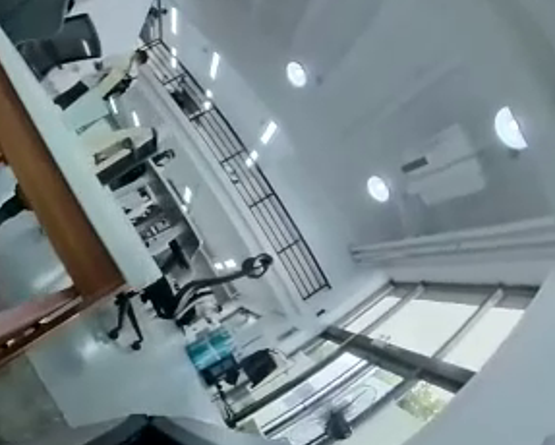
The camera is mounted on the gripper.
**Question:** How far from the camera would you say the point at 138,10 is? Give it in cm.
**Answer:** 390.8 cm

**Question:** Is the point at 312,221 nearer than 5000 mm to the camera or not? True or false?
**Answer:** false

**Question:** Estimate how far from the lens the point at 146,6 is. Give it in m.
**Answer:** 3.977 m

